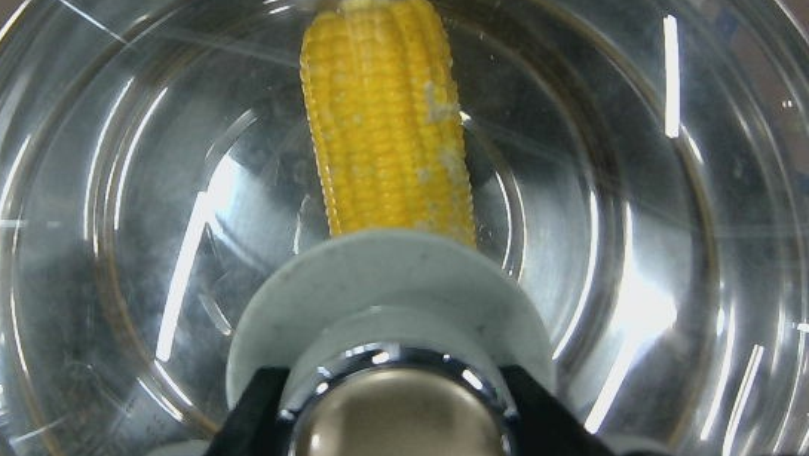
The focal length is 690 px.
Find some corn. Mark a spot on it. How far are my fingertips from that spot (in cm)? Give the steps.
Where the fingertips would meet: at (387, 398), depth ≈ 16.0 cm
Corn: at (382, 101), depth ≈ 21.7 cm
Ahead = object depth - fingertip depth = 21.7 - 16.0 = 5.7 cm
Right of the fingertips ≈ 0.2 cm
Down from the fingertips ≈ -7.3 cm
Straight-line distance = sqrt(ahead^2 + right^2 + down^2) = sqrt(5.7^2 + 0.2^2 + (-7.3)^2) = 9.3 cm
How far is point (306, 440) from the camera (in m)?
0.117
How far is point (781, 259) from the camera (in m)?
0.198
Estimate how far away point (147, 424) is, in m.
0.237
